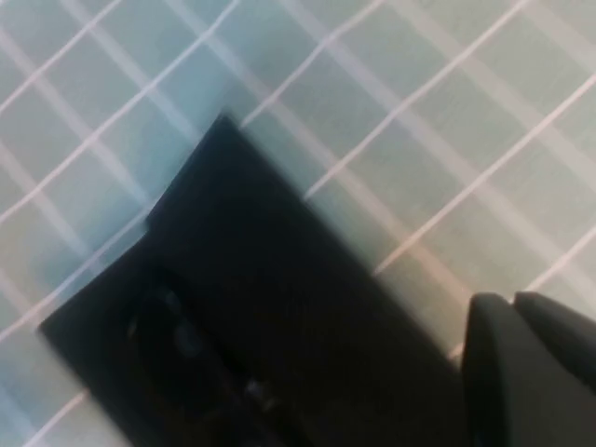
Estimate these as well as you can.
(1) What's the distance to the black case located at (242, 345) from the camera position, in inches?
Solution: I'd estimate 8.6 in.
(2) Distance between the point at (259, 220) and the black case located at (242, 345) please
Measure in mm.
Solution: Roughly 49 mm.
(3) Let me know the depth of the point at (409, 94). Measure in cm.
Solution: 28.5 cm, roughly.
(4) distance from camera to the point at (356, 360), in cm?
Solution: It's roughly 21.1 cm from the lens.
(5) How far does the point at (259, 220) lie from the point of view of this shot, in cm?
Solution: It's roughly 21.9 cm from the lens.
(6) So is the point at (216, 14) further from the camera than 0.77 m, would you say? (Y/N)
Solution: N
